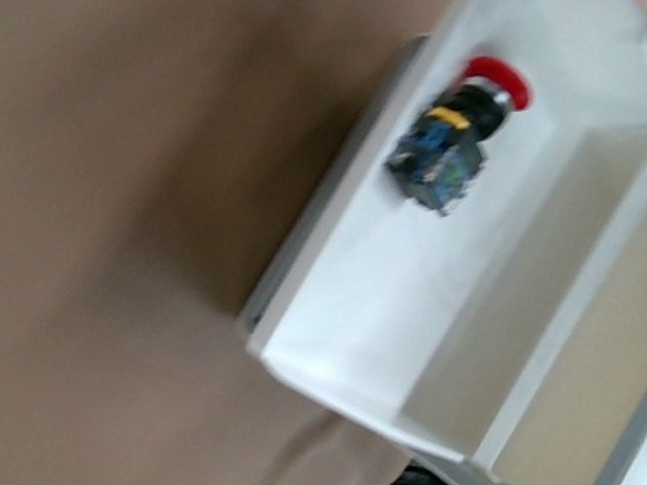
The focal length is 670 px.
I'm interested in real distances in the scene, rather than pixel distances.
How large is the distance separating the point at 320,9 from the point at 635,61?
202 mm

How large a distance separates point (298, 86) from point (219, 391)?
0.255 meters

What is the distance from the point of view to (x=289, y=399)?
0.634 metres

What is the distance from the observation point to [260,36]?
0.435 m

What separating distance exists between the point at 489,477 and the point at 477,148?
19.8 cm

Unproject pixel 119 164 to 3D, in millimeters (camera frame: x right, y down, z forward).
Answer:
(-122, -47, 392)

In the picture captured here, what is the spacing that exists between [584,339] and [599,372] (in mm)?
23

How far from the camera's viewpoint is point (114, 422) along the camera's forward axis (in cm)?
47.3

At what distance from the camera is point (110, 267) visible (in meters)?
0.417

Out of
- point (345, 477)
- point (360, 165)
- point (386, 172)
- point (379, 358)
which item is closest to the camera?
point (360, 165)

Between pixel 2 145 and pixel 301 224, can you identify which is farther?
pixel 301 224

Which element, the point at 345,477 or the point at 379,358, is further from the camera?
the point at 345,477

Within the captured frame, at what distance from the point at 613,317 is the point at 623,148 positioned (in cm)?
12.0

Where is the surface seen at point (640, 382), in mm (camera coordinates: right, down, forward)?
(175, 78, 381)

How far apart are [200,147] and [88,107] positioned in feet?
0.287

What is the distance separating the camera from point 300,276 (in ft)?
1.076

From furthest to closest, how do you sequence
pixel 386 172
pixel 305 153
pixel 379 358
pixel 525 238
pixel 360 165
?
pixel 305 153, pixel 525 238, pixel 379 358, pixel 386 172, pixel 360 165

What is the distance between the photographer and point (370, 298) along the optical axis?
399mm

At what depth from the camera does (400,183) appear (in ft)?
1.187

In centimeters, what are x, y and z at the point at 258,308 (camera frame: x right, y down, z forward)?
(-5.1, 5.1, 51.3)

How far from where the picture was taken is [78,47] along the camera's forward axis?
1.132ft

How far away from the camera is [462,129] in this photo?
336mm
